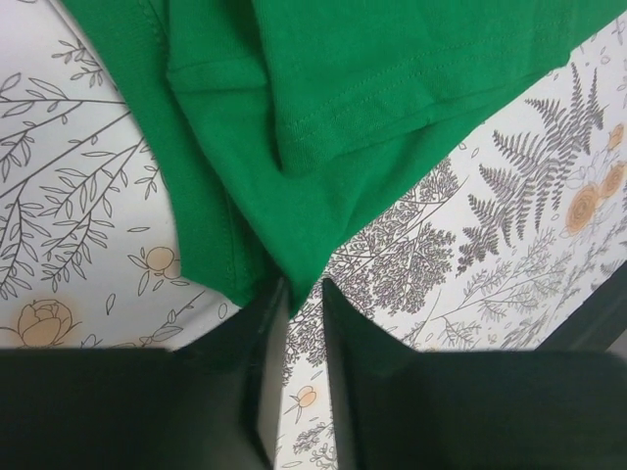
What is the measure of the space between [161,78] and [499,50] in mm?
143

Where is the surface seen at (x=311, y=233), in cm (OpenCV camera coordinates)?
(0.2, -0.2, 15.2)

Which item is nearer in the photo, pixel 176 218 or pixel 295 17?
pixel 295 17

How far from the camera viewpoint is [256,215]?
0.138 metres

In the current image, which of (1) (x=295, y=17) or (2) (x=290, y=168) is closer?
(1) (x=295, y=17)

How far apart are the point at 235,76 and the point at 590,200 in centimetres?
30.4

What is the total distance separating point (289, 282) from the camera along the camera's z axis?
152mm

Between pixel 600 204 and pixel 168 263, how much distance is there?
334mm

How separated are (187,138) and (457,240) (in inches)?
6.65

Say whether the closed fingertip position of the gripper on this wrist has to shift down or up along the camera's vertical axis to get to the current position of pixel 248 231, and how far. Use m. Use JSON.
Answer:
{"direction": "up", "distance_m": 0.021}

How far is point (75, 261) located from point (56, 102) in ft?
0.171

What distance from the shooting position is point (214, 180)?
140 millimetres

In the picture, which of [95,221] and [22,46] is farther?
[95,221]

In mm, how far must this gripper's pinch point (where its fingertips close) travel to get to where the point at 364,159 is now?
56

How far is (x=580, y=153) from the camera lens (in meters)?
0.267

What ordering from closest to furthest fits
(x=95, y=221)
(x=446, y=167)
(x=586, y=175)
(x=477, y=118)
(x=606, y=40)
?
(x=95, y=221) < (x=477, y=118) < (x=446, y=167) < (x=606, y=40) < (x=586, y=175)

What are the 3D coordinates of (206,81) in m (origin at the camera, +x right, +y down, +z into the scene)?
(-0.030, -0.048, 0.116)

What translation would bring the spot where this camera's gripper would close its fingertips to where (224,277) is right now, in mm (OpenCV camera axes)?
(-31, -2, 6)

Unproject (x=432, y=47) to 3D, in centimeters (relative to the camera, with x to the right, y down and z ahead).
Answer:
(5.0, -7.5, 15.0)

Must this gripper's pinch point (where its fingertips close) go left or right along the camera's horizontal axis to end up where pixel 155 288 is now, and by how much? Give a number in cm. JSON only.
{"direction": "left", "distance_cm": 5.7}

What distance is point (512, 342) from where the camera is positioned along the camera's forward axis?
1.035 feet

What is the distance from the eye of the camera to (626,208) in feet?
1.098

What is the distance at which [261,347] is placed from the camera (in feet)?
0.267

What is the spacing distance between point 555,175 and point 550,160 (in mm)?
17

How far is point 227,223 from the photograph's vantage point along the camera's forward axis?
148mm

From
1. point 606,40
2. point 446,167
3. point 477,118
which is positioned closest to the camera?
point 477,118

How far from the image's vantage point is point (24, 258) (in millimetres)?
124
